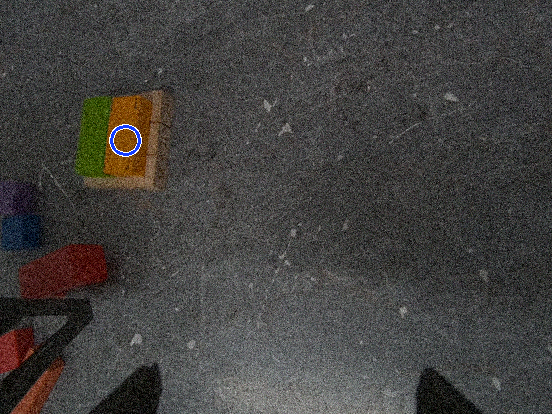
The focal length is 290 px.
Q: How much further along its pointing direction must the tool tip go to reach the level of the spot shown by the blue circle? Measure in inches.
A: 6.4
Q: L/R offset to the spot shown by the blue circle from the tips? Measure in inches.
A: left 4.8
